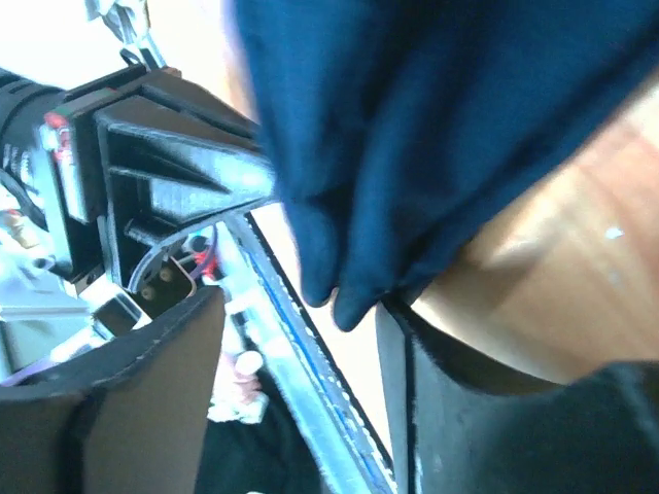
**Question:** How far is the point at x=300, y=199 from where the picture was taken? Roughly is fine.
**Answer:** 12 centimetres

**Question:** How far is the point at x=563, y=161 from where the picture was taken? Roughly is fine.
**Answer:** 8 centimetres

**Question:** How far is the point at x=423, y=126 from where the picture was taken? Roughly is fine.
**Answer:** 9 centimetres

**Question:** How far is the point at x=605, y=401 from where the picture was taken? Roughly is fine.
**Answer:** 4 centimetres

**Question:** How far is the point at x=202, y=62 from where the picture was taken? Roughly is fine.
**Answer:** 29 centimetres

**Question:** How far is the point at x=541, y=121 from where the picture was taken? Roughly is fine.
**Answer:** 7 centimetres

